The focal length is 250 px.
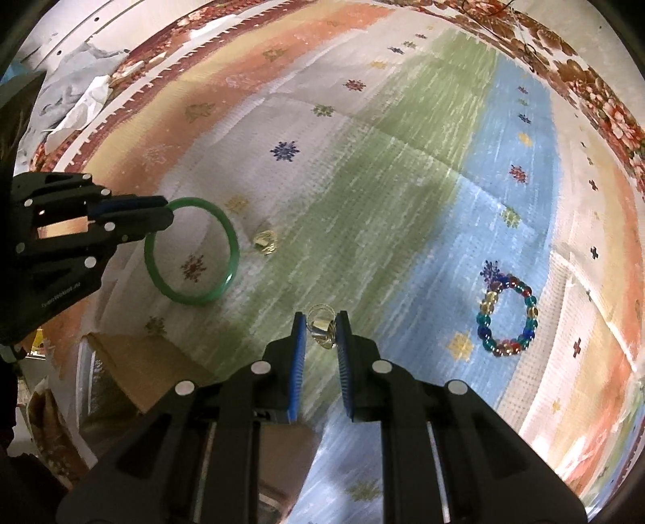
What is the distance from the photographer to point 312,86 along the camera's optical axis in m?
0.213

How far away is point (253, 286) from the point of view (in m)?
0.162

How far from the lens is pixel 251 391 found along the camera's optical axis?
6.6cm

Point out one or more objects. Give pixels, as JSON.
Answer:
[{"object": "small gold ring", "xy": [323, 329]}]

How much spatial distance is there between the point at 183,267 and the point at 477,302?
0.218 meters

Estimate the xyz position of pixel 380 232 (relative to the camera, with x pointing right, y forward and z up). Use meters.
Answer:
(0.040, 0.168, 0.020)

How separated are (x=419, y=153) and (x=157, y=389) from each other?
9.58 inches

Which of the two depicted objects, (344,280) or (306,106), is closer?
(344,280)

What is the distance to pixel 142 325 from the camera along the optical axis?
0.156 meters

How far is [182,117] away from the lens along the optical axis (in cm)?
21.3

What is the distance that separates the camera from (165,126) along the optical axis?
0.212 metres

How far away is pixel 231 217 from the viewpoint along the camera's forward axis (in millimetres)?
176

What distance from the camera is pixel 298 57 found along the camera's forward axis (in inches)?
9.23

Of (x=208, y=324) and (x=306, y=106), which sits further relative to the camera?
(x=306, y=106)

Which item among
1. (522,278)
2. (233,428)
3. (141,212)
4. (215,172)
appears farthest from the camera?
(215,172)

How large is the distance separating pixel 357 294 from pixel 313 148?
0.122m

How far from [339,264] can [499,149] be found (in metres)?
0.203

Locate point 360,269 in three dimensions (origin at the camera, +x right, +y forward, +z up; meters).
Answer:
(0.025, 0.162, -0.006)
